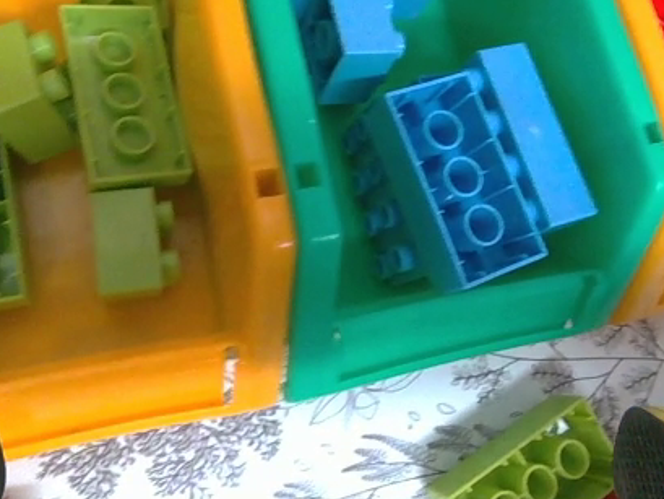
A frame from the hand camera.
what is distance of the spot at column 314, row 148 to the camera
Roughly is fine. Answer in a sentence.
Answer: The estimated depth of the spot at column 314, row 148 from the camera is 16 cm.
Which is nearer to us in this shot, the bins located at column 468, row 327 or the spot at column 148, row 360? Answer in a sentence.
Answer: Of the bins located at column 468, row 327 and the spot at column 148, row 360, the shallower in depth is the spot at column 148, row 360.
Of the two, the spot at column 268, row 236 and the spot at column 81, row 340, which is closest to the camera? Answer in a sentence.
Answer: Of the spot at column 268, row 236 and the spot at column 81, row 340, the lower depth value goes to the spot at column 268, row 236.
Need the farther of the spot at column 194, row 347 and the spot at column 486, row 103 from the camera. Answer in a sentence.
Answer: Of the spot at column 194, row 347 and the spot at column 486, row 103, the one farther from the camera is the spot at column 486, row 103.
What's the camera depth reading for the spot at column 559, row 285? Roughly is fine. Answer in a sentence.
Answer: The distance between the lens and the spot at column 559, row 285 is 21 cm.
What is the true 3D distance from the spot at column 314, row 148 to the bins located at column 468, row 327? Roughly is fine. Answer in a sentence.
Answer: The spot at column 314, row 148 and the bins located at column 468, row 327 are 9 cm apart.
